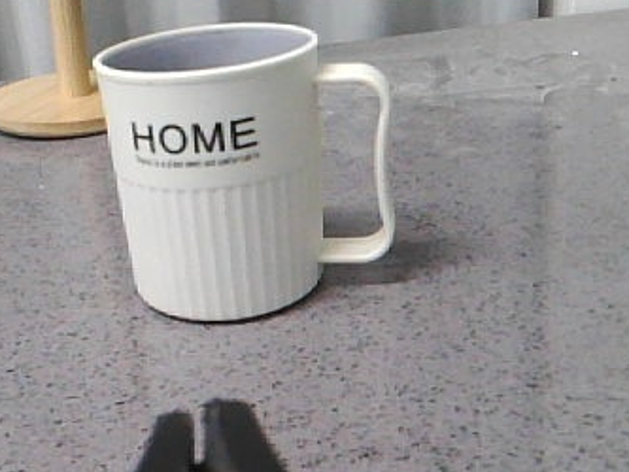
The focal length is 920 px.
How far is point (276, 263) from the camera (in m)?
0.32
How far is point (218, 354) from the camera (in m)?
0.31
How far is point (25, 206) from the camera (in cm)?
46.3
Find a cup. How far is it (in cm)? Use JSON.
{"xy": [210, 106], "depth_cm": 28.5}
